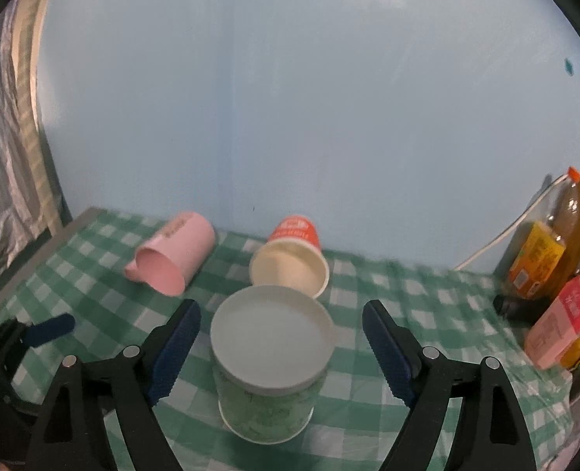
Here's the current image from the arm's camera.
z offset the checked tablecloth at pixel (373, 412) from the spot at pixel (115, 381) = 4.7 inches
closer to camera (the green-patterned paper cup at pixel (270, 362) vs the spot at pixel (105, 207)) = the green-patterned paper cup at pixel (270, 362)
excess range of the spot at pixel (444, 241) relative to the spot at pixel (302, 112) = 2.4 inches
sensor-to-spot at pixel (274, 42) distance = 8.8 inches
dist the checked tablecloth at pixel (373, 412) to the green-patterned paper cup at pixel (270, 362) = 6.4 inches
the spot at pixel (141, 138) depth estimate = 12.5 inches
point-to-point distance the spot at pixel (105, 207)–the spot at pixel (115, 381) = 20.3 inches
